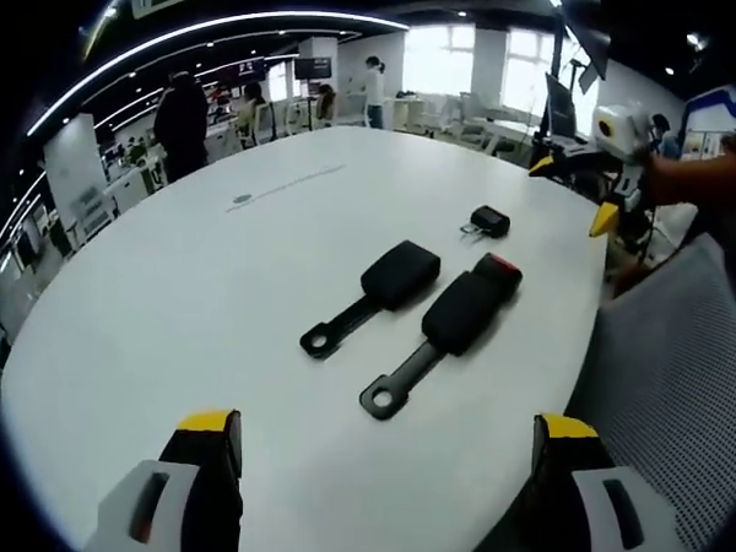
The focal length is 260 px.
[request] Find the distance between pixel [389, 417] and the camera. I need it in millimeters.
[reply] ~177 millimeters
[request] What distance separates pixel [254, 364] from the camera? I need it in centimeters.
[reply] ~21 centimeters
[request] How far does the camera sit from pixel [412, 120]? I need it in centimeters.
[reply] ~320 centimeters
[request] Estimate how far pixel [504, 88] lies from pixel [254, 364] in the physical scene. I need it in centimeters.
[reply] ~404 centimeters
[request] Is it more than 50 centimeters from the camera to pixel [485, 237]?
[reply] No
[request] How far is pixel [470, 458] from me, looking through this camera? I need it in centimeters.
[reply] ~15 centimeters
